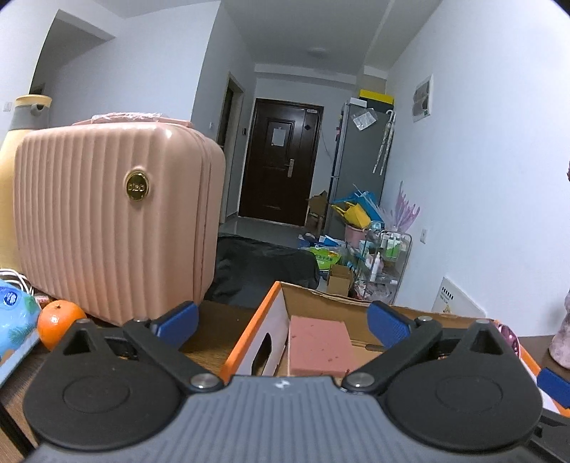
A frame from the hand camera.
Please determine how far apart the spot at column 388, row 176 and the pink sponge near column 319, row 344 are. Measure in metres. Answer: 2.60 metres
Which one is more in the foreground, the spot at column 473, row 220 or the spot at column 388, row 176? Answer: The spot at column 473, row 220
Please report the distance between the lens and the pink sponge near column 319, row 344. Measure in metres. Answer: 0.27 metres
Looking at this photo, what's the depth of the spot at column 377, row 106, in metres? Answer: 2.52 metres
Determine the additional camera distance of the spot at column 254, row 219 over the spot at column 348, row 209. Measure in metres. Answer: 2.19 metres
